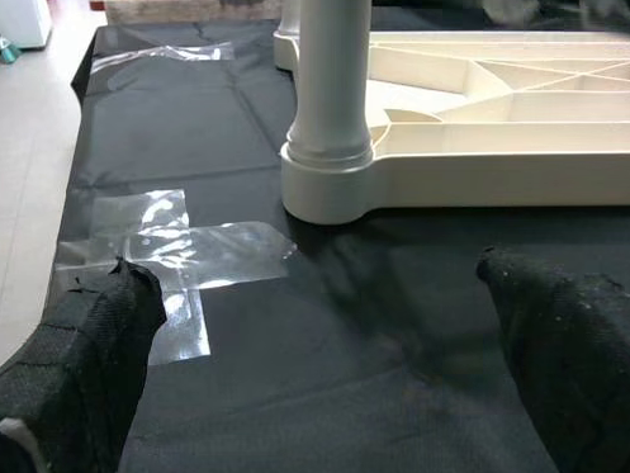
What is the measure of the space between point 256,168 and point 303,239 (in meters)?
0.10

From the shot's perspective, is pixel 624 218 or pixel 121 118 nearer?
pixel 624 218

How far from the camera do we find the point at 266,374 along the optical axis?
20.8 cm

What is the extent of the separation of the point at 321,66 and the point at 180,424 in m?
0.18

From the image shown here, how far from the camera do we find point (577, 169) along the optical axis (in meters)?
0.32

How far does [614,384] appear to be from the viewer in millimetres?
70

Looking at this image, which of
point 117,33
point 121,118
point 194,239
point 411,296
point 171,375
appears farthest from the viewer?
point 117,33

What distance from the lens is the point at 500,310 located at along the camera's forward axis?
99 millimetres

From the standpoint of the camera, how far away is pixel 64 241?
0.28 meters

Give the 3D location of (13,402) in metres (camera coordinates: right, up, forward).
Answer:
(-0.036, -0.020, 0.059)

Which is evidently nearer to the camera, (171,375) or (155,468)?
(155,468)

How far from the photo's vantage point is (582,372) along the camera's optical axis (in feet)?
0.25

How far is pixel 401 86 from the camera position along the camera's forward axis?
1.699ft

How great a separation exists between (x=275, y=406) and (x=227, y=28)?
27.30 inches

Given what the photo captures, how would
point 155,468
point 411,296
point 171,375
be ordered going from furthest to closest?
point 411,296 > point 171,375 > point 155,468

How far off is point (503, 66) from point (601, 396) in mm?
475

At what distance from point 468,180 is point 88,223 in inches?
9.01

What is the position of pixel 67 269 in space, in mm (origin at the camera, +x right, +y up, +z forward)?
(-130, -17, 261)

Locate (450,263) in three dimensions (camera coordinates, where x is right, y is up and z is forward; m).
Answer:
(0.072, -0.014, 0.281)

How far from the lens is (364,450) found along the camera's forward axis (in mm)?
181

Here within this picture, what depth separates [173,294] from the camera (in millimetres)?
247

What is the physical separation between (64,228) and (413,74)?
0.37 m

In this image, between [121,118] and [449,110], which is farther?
[121,118]
